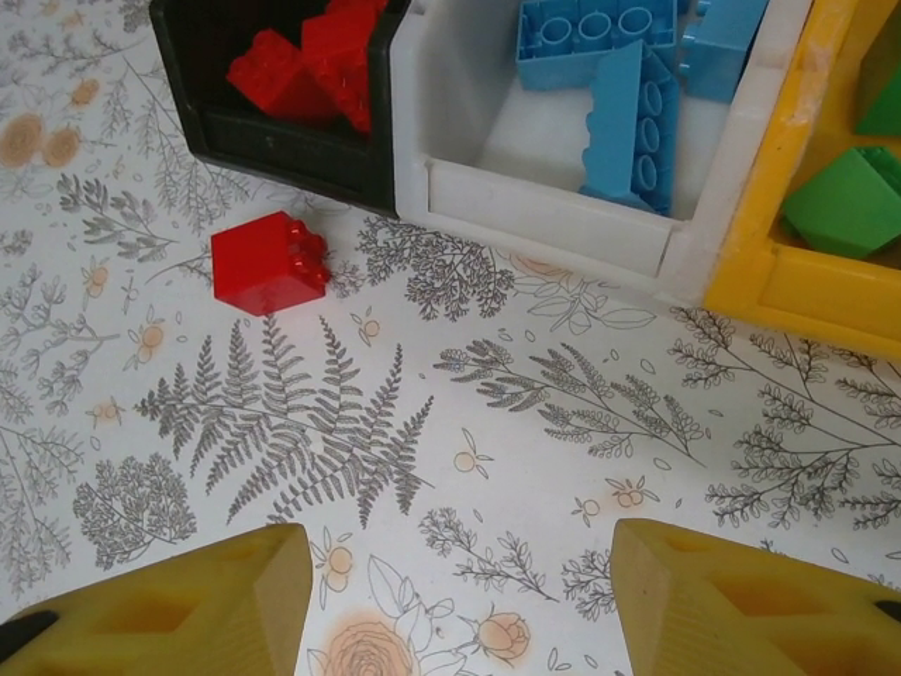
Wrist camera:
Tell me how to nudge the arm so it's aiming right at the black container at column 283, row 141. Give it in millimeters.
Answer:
left 74 and up 48
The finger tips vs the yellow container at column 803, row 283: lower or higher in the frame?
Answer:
lower
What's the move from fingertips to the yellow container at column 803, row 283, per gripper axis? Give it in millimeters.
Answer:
right 104, up 17 and forward 85
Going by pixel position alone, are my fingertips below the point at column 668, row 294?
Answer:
yes
